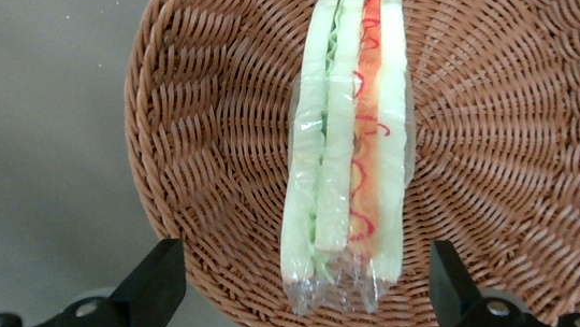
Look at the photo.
> The basket at (542, 27): how do the jaws need to move on all three axes to get there? Measure in cm. A rough figure will do.
Right: 13 cm, then up: 9 cm, then forward: 9 cm.
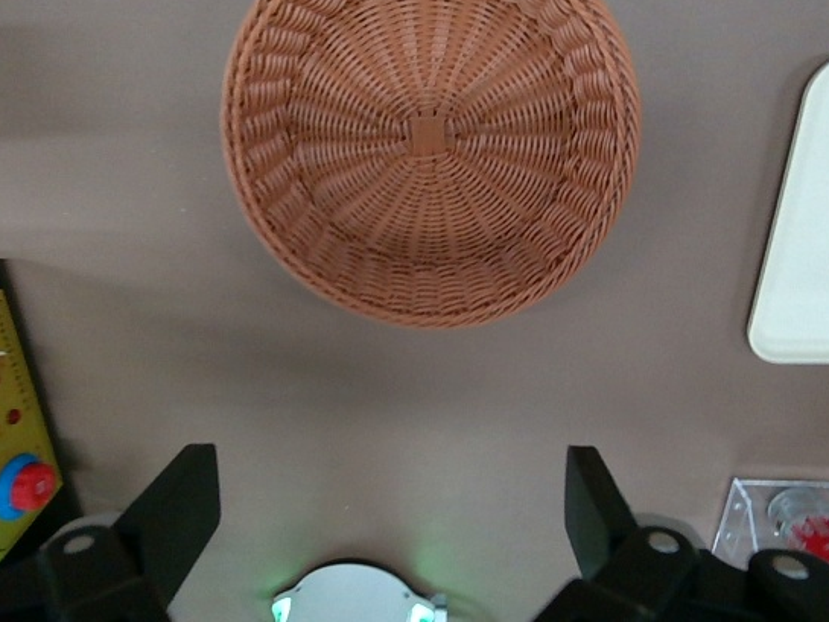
> The round reddish-brown wicker basket at (431, 116): how do the jaws need to move on all three axes to get there? Measure in cm. A rough figure will do.
Right: 1 cm, then up: 12 cm, then forward: 31 cm.
